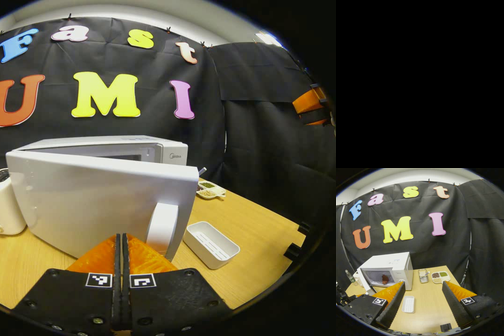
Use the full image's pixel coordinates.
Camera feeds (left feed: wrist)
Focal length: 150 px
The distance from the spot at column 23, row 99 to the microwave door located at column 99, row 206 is 67.0 cm.
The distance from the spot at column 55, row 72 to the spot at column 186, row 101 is 74.8 cm.
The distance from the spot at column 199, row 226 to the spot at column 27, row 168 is 38.6 cm.
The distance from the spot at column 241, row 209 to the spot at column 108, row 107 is 74.8 cm.
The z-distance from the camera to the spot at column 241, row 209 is 50.0 cm.
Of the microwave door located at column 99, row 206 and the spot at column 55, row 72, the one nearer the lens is the microwave door located at column 99, row 206.
